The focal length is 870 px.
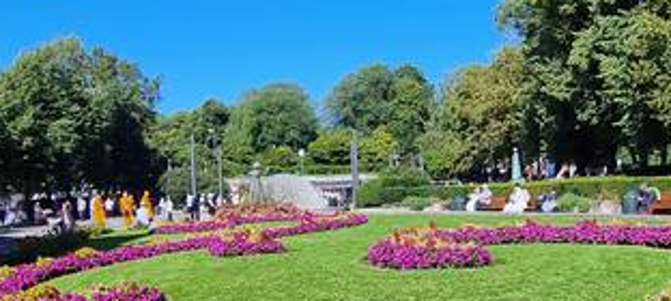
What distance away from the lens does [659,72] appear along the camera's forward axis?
30338 millimetres

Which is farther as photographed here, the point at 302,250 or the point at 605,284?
the point at 302,250

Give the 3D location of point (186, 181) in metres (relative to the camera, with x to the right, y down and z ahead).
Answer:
(-12.03, 2.61, 73.36)

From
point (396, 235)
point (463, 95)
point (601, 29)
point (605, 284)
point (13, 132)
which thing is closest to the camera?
point (605, 284)

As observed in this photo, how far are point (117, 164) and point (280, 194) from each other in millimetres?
25821

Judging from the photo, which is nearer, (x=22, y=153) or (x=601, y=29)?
(x=601, y=29)

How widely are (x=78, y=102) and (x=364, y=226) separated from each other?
1500 inches

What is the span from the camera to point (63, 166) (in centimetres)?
5541

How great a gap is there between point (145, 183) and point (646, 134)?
45492 millimetres

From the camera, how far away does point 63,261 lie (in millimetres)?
16322

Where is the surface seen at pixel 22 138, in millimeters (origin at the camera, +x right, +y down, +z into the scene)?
(-16788, -565, 50078)

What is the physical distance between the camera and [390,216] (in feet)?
97.0

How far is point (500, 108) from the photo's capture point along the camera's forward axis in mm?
58342

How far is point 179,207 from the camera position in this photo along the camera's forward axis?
66739mm

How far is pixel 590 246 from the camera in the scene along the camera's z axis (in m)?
15.4

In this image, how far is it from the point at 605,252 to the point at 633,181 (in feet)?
52.8

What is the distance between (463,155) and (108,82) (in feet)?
89.0

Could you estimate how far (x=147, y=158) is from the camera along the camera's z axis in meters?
70.4

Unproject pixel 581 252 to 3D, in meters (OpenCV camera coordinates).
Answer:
(4.15, 1.72, 14.30)

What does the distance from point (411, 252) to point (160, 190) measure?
63323 millimetres

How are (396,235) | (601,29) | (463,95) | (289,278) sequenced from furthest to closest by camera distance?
1. (463,95)
2. (601,29)
3. (396,235)
4. (289,278)

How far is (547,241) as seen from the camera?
16820 millimetres

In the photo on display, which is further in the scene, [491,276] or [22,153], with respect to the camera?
[22,153]
